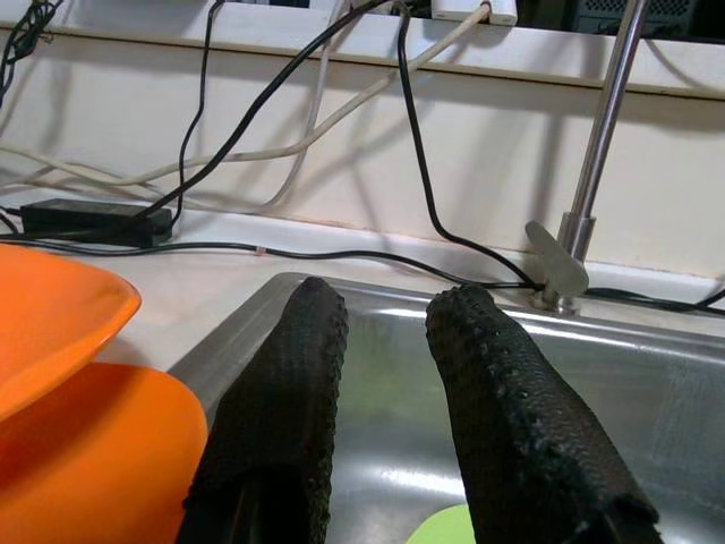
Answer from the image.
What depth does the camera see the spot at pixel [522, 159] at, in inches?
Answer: 17
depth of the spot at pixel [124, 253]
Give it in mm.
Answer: 424
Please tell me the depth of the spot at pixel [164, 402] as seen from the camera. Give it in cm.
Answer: 18
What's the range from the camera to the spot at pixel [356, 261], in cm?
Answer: 47
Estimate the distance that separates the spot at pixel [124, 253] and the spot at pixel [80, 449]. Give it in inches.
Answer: 12
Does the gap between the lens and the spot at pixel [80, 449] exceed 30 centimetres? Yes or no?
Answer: no
